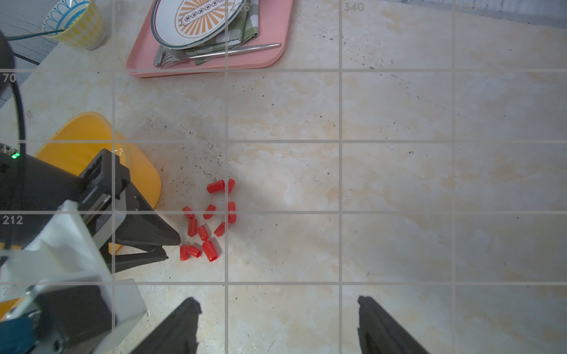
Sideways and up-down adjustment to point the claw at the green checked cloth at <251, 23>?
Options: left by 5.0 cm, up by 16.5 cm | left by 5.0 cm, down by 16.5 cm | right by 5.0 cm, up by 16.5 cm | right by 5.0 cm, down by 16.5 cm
left by 5.0 cm, up by 16.5 cm
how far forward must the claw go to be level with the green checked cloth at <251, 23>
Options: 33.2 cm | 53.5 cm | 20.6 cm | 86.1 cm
33.2 cm
